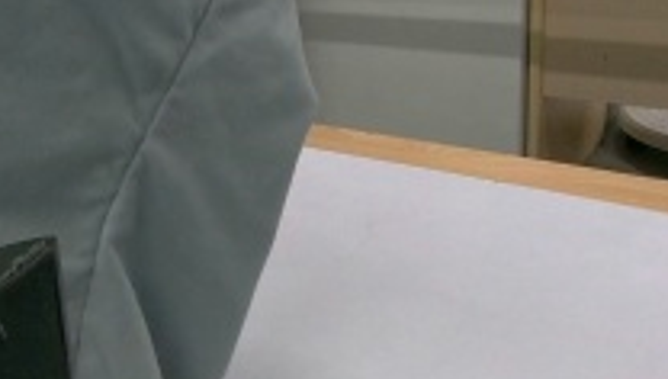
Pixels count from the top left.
[request] Is the hanging garment at x=62, y=120 or is the table at x=560, y=374 the farther one from the camera?
[reply] The more distant is the table.
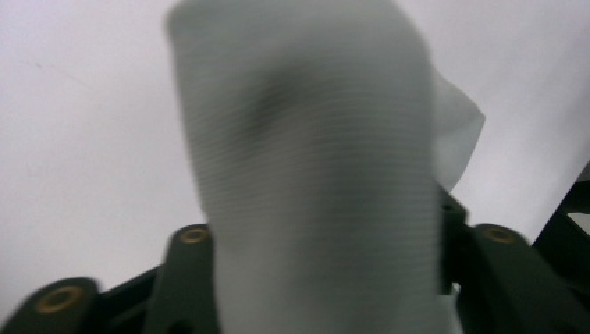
[request] Is the cloth at x=313, y=174 or is the spot at x=22, y=157 the farther one from the camera?
[reply] The more distant is the spot at x=22, y=157.
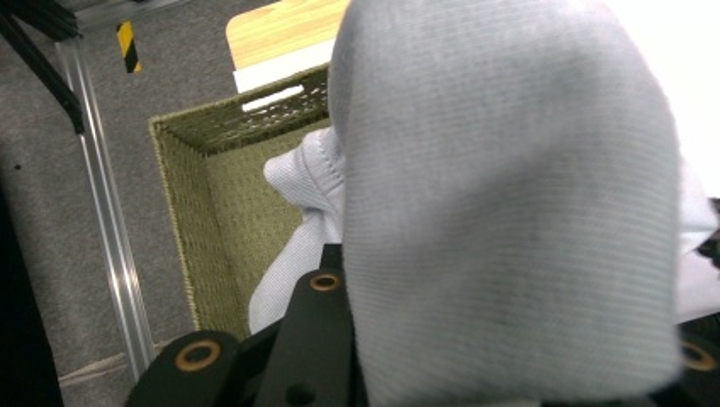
[request] Is the spot at x=29, y=24 or is the spot at x=245, y=265 the farther one from the camera?
[reply] The more distant is the spot at x=29, y=24.
